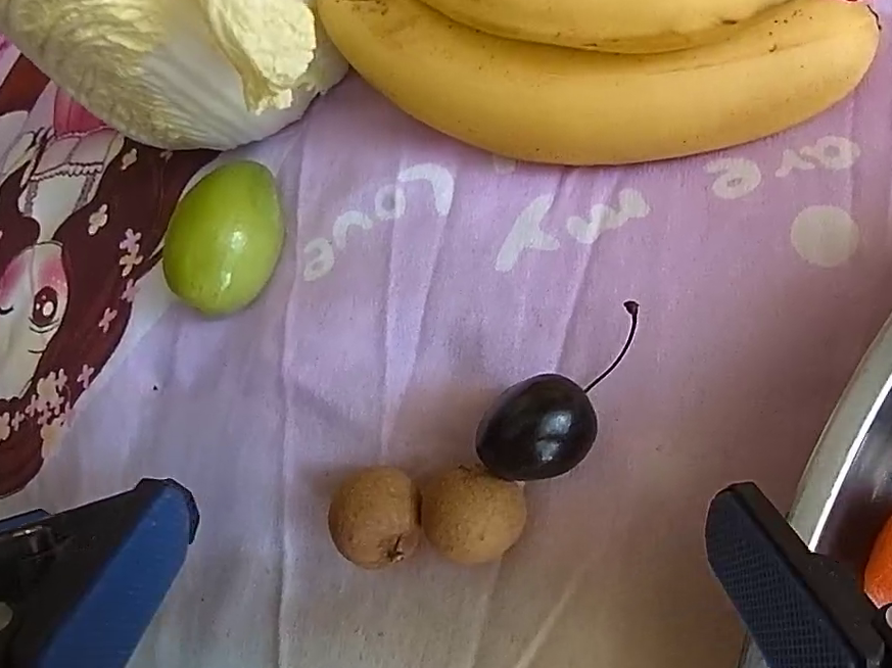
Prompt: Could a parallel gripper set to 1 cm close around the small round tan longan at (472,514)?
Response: nope

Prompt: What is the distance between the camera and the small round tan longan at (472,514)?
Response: By my estimate, the small round tan longan at (472,514) is 13.7 cm from the camera.

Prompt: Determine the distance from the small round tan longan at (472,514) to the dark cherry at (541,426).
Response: The distance separating the small round tan longan at (472,514) and the dark cherry at (541,426) is roughly 2.5 cm.

